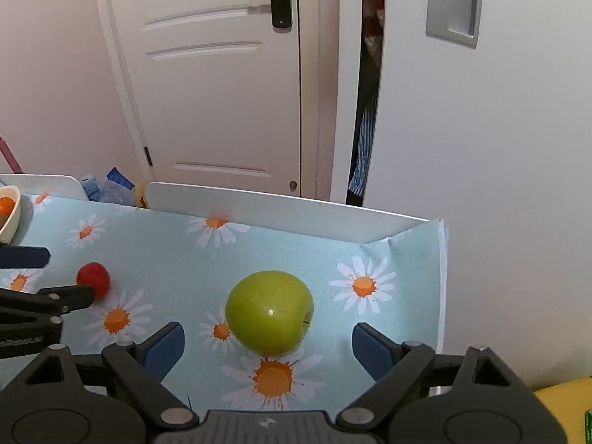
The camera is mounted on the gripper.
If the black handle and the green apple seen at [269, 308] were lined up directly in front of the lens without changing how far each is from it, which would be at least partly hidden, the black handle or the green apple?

The black handle

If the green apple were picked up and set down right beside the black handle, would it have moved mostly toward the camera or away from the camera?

Away from the camera

